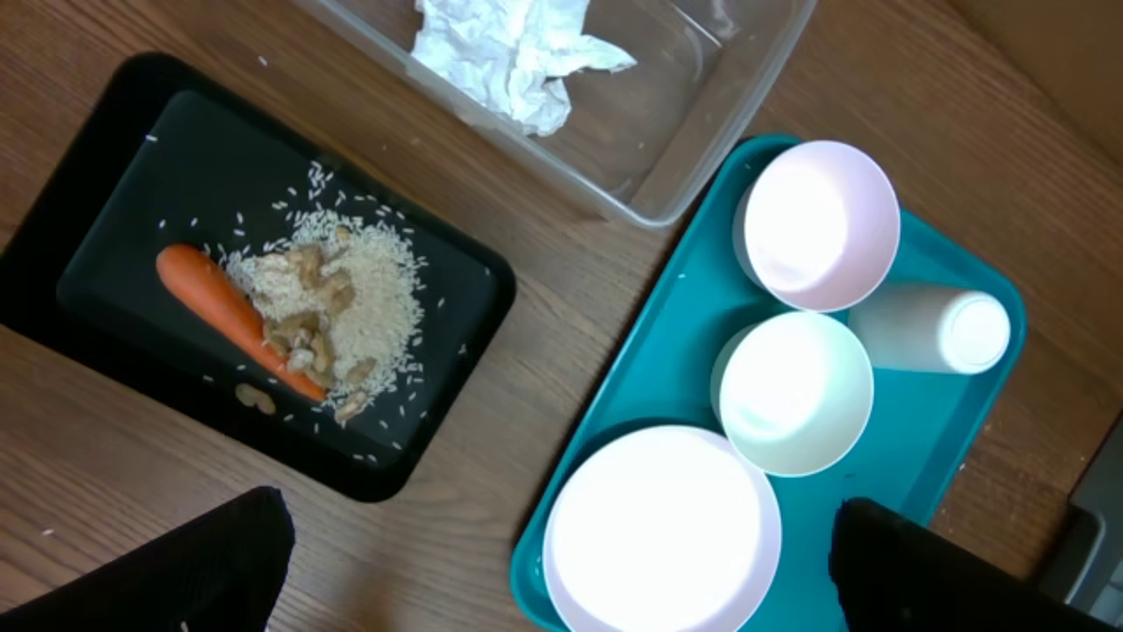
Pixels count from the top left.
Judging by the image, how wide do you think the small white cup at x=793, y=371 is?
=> Around 4.5 inches across.
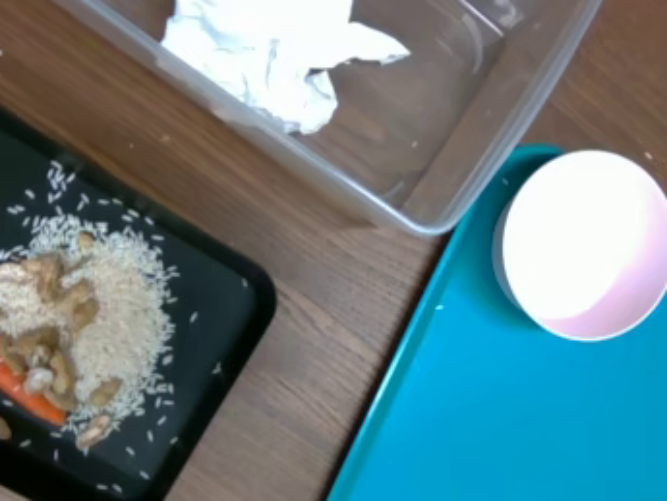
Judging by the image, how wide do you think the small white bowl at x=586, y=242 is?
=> Around 4.5 inches across.
